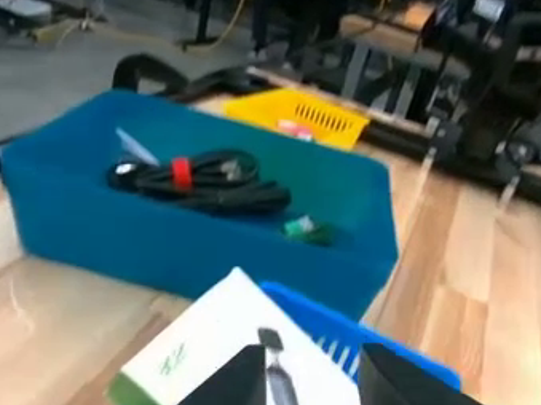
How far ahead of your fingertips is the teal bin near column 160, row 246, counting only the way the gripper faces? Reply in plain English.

Along the tool axis, the teal bin near column 160, row 246 sits beyond the tool tip by 0.215 m.

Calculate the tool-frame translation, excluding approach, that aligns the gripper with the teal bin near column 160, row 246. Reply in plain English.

To line the gripper up with the teal bin near column 160, row 246 in its own frame, it should move 0.081 m to the left and 0.036 m down.

